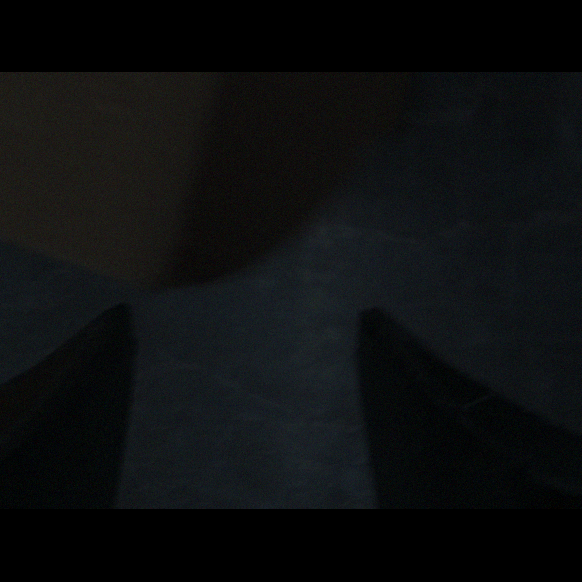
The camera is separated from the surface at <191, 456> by 29.3cm.
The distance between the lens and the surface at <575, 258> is 22.6cm.
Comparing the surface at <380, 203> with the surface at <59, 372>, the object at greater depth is the surface at <380, 203>.
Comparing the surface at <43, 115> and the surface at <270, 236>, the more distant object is the surface at <270, 236>.
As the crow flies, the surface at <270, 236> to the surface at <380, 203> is 8.6cm.
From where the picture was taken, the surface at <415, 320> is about 24.9cm away.
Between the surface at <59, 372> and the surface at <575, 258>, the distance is 17.3cm.
